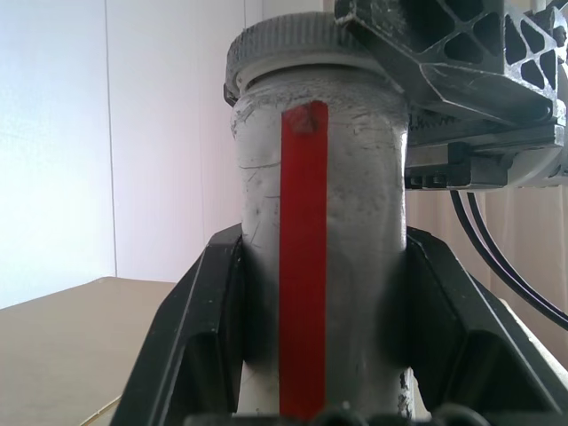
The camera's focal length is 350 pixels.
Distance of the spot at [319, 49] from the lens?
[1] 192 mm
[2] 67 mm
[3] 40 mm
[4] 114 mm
[2] 67 mm

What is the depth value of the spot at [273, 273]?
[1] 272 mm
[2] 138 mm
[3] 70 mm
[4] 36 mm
[3] 70 mm

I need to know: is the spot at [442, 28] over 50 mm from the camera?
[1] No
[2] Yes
[2] Yes

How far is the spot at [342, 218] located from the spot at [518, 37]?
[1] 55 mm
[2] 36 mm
[1] 55 mm

